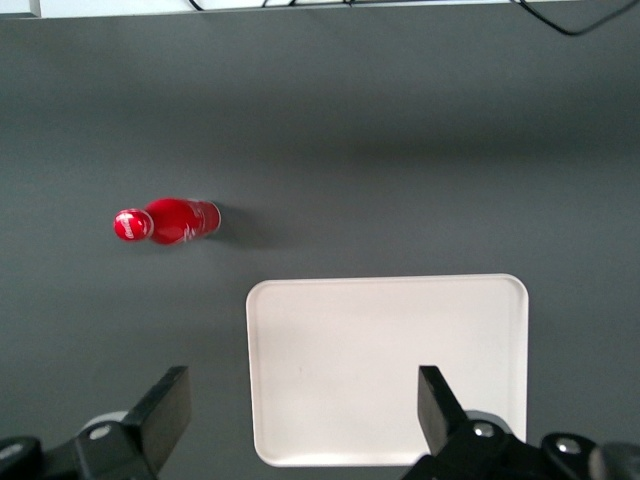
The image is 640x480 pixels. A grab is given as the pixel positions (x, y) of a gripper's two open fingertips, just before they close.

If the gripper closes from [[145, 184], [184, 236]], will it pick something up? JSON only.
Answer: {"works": false, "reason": "slips"}

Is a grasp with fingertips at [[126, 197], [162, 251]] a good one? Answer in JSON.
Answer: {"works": true}

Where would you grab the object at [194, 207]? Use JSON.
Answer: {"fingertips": [[153, 198], [158, 249]]}

